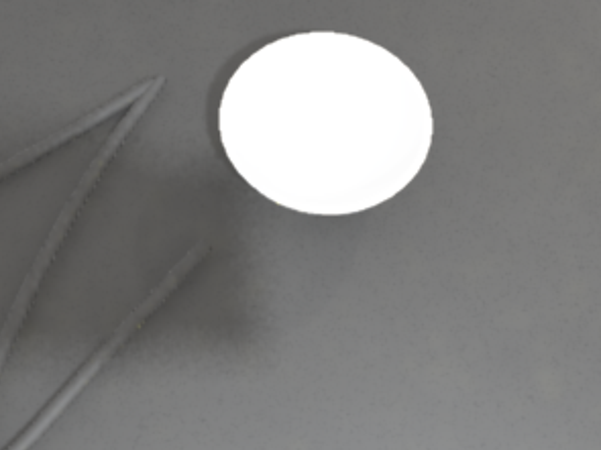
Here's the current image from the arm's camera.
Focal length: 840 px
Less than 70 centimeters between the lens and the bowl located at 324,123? yes
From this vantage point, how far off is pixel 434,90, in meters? Approximately 0.407 meters.
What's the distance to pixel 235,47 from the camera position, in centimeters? It's roughly 41.4 centimeters from the lens.
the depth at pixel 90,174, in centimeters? Its depth is about 37.4 centimeters.
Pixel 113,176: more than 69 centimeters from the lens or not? no
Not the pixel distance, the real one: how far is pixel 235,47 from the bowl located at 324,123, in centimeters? Looks like 6.3 centimeters.
